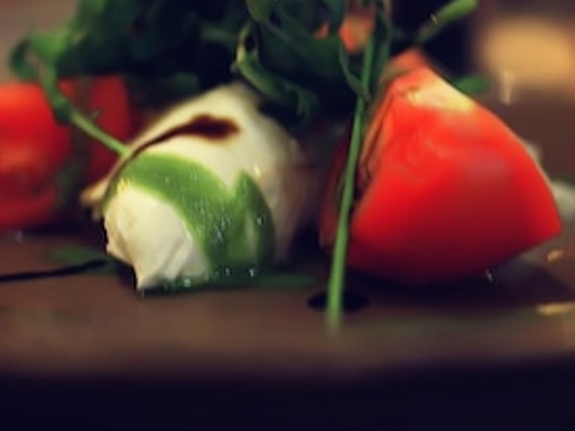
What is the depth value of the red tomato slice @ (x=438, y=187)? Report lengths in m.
~0.434 m
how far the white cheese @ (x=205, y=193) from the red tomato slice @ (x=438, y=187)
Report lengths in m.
~0.050 m
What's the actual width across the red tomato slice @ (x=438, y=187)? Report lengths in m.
~0.044 m
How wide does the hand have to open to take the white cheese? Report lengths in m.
~0.045 m
